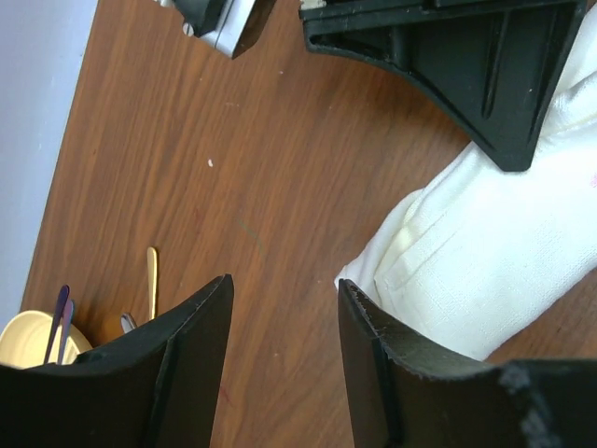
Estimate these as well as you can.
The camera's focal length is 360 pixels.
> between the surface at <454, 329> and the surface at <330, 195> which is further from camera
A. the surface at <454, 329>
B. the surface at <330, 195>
B. the surface at <330, 195>
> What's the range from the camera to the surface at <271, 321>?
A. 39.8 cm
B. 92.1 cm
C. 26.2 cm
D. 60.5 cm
C. 26.2 cm
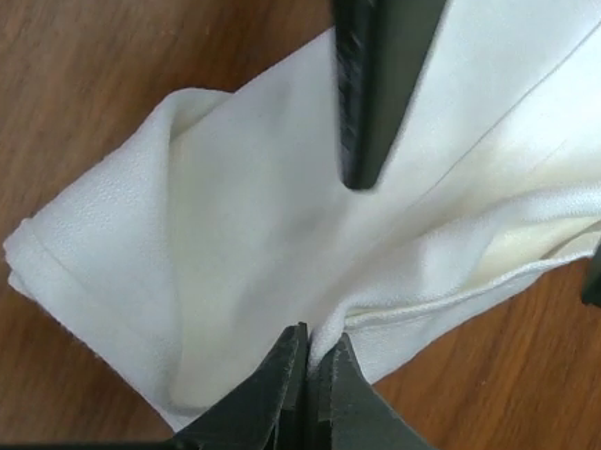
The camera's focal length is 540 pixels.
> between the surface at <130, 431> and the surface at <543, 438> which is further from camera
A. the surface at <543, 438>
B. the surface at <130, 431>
A. the surface at <543, 438>
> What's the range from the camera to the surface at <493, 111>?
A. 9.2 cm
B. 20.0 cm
B. 20.0 cm
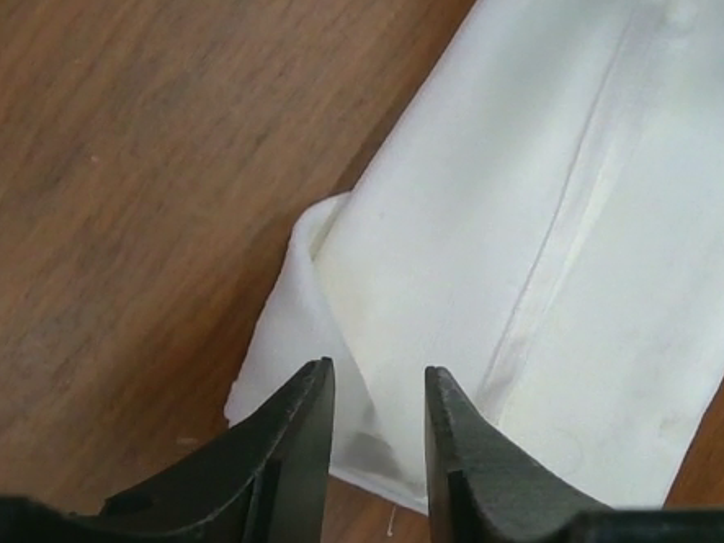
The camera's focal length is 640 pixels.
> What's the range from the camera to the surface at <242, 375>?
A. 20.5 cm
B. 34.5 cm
A. 20.5 cm
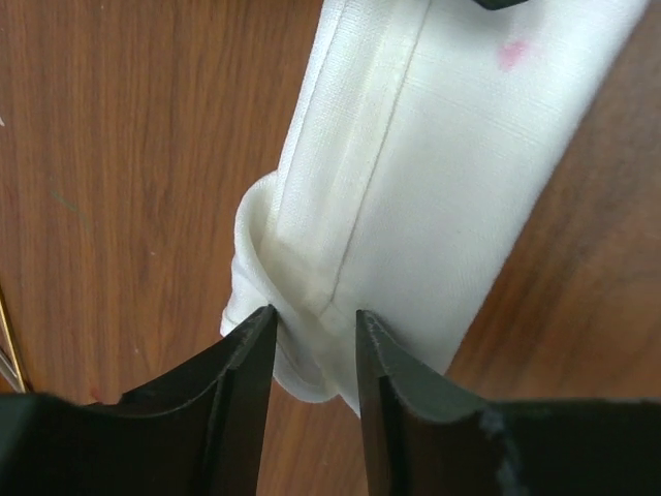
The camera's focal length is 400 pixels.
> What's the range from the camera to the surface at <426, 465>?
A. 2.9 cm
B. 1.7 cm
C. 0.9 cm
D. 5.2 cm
D. 5.2 cm
